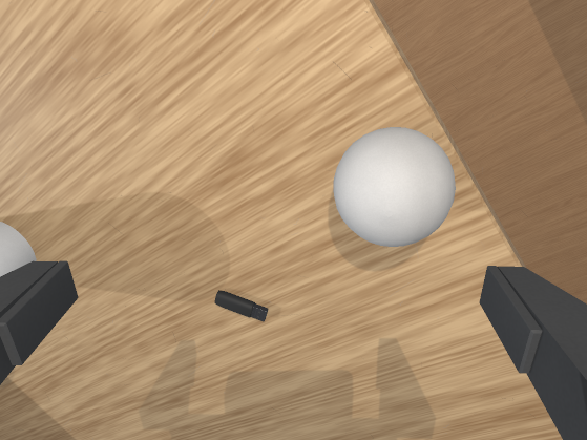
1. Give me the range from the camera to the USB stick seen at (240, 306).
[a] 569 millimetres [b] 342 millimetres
[b]
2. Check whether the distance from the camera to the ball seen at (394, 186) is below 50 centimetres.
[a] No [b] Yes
[b]
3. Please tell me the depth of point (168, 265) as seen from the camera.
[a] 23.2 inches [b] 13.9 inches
[b]
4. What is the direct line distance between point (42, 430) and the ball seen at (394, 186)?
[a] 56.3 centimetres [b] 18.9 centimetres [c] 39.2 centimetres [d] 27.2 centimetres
[a]
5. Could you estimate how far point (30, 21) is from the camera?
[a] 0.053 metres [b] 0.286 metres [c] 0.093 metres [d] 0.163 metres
[b]
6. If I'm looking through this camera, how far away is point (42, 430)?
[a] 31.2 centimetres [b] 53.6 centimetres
[b]
